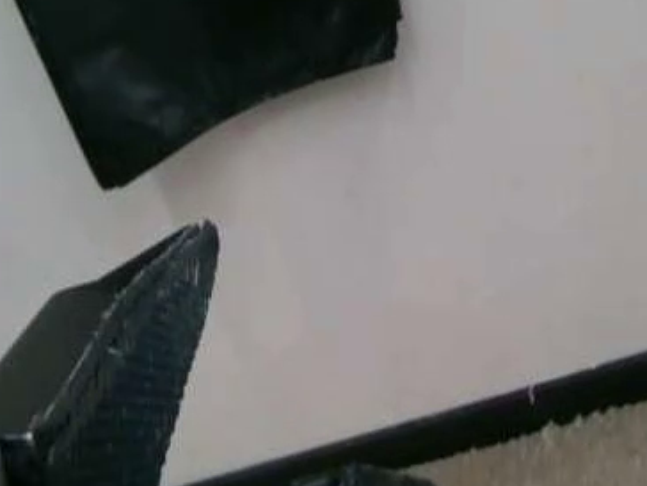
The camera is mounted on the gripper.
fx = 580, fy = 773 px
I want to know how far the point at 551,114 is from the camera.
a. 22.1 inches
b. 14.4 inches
a.
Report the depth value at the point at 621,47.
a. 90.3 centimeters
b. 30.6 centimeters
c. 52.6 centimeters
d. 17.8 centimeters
c.
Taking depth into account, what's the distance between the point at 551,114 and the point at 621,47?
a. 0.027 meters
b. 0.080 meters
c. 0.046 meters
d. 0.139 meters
b.
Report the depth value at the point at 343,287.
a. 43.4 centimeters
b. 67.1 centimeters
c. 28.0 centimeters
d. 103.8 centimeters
b.
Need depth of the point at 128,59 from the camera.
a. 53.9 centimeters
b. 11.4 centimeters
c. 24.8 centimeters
a.
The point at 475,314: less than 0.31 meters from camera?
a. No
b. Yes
a.
